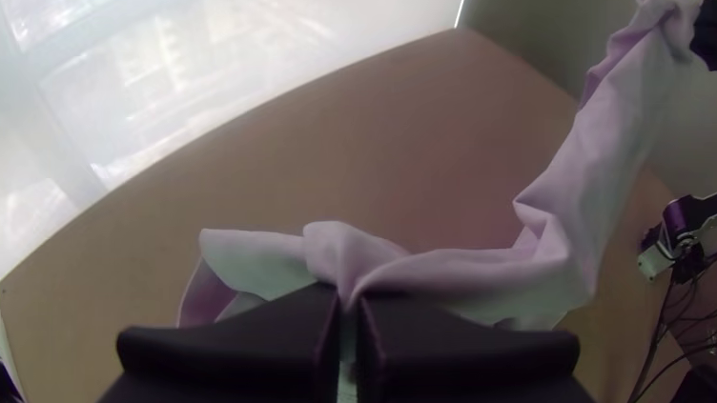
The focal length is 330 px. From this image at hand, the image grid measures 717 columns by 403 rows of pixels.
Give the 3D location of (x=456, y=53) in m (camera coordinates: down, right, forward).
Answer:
(-0.338, 0.227, 0.678)

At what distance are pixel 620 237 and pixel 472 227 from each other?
12.06 inches

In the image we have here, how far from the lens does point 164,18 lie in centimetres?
47.5

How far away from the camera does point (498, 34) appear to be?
3.526 feet

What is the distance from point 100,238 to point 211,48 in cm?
45.0

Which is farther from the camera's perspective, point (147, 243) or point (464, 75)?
point (464, 75)

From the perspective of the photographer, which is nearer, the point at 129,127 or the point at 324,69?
the point at 129,127

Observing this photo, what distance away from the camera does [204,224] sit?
399mm

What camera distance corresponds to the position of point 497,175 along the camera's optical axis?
48.5 cm

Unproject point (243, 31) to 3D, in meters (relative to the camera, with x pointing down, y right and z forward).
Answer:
(-0.371, -0.248, 0.619)

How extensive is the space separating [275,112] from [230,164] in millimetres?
124

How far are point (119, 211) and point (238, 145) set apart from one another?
215 mm

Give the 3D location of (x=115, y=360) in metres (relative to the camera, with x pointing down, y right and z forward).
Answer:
(0.197, -0.293, 0.284)

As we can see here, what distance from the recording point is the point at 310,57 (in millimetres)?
796

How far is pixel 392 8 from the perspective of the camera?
0.84 meters

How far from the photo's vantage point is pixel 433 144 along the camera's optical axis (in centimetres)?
50.7

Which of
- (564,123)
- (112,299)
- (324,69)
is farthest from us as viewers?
(324,69)

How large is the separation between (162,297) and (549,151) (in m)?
0.66

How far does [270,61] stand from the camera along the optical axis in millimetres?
725

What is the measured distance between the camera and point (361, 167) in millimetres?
471

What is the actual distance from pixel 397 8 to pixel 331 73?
17.93 inches

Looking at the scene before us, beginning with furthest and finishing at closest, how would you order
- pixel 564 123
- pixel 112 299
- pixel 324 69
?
pixel 324 69 > pixel 564 123 > pixel 112 299

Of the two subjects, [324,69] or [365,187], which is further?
[324,69]
